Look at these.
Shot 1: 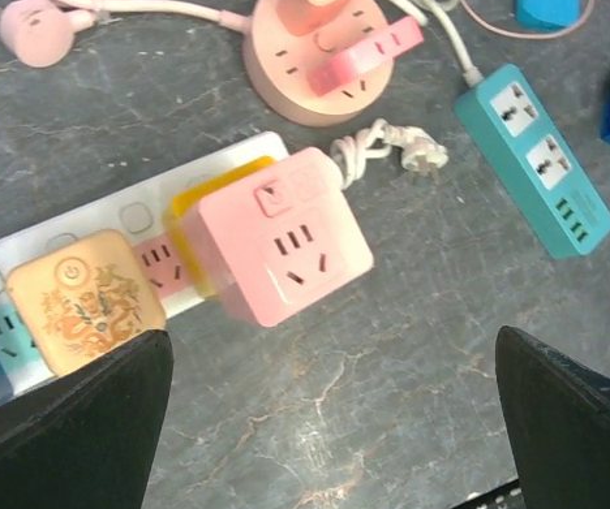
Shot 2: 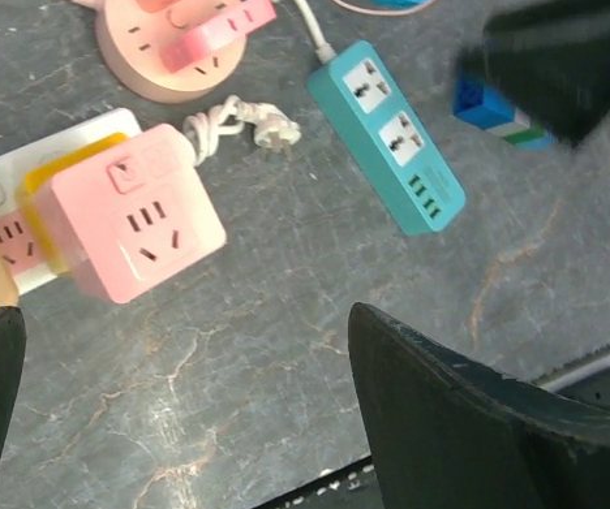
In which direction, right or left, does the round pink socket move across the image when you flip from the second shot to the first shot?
Right.
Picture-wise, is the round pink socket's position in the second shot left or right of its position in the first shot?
Left.
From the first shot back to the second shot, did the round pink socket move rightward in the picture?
No.
